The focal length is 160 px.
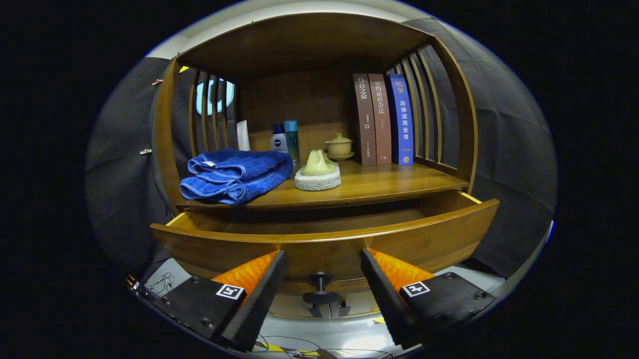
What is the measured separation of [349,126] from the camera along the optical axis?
0.49 m

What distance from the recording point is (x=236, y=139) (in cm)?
43.3

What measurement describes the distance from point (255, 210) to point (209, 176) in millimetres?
108

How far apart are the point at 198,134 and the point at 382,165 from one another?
45.0 centimetres

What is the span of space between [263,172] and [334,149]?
23.4cm

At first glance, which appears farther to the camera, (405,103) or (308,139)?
(308,139)

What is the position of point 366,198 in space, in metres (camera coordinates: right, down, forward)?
(0.056, 0.018, 0.203)

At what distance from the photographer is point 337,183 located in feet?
0.81

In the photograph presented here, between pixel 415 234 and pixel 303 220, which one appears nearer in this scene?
pixel 415 234

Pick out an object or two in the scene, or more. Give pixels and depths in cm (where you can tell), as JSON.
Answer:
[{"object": "drawer", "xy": [324, 239], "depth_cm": 13.2}, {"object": "knob", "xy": [320, 288]}, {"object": "desk", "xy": [379, 187], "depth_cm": 23.1}, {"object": "blue towel", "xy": [234, 174], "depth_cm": 22.6}]

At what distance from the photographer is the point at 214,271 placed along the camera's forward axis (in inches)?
5.78

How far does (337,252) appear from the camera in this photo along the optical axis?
13.5 cm

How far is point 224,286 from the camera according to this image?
0.203 ft

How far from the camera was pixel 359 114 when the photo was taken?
33.3 centimetres

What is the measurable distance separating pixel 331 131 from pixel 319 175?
321 millimetres

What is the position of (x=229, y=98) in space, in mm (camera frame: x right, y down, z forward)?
(-310, -334, 398)

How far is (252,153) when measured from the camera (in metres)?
0.31

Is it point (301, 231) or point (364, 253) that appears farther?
point (301, 231)
